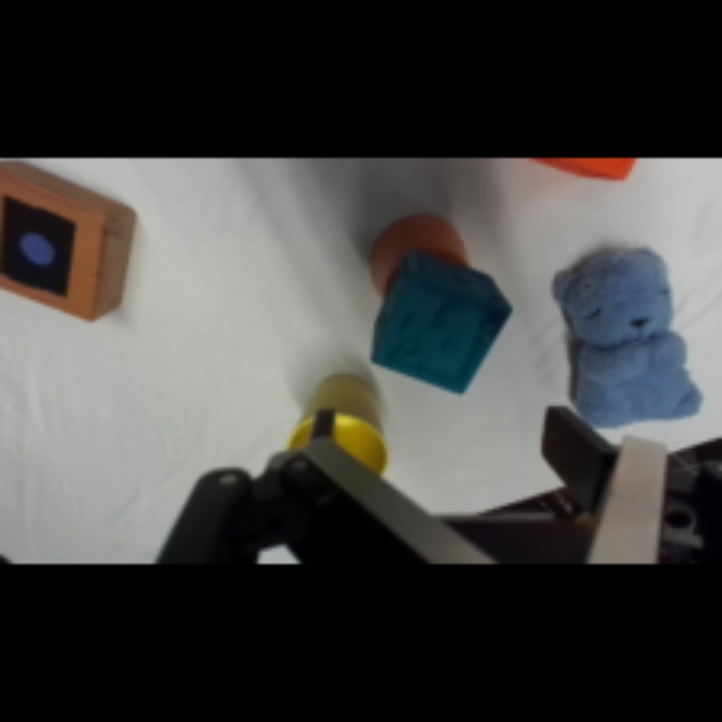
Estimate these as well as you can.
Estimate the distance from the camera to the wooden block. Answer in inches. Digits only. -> 10.9
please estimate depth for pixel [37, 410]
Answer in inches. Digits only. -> 15.1
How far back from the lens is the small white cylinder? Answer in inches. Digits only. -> not in the image
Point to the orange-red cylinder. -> [417, 246]
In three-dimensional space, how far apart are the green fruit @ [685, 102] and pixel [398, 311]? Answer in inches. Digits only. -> not in view
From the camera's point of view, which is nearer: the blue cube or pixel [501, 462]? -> blue cube
